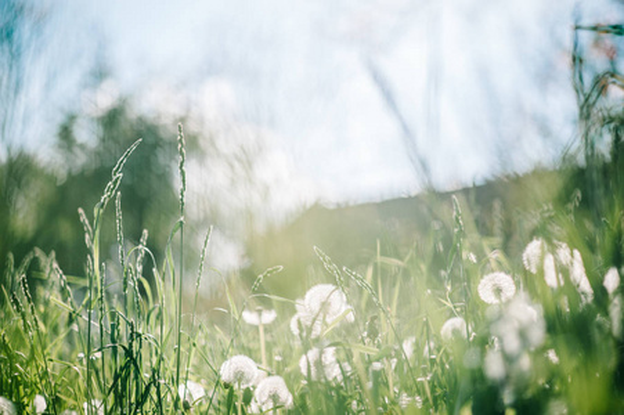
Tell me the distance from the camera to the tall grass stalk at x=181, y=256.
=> 773mm
